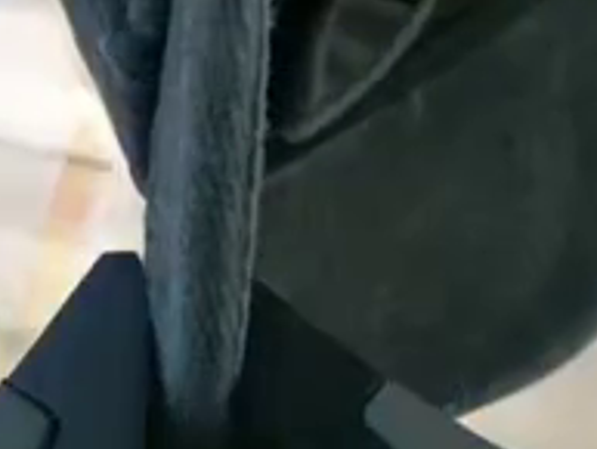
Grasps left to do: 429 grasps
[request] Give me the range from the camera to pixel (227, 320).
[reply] Its depth is about 8.1 cm.
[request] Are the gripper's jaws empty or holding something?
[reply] The jaws are holding a piece of fabric.
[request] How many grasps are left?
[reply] There are 429 grasps left to do.
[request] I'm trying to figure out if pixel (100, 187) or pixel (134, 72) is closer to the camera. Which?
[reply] Pixel (134, 72), by the look of it.
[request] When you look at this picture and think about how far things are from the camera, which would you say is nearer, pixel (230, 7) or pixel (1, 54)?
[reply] Closer: pixel (230, 7)
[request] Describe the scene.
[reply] A close-up shows a gripper pinching the edge of a dark fabric item that looks like a cap, with a wide, curved part on the right. The background is pale and blurry, with a faint orange patch on the left.
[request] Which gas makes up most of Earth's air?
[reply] Nitrogen
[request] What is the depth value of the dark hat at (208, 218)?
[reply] It's roughly 7.9 cm from the lens.
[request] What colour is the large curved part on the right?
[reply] It is a very dark grey, close to black.
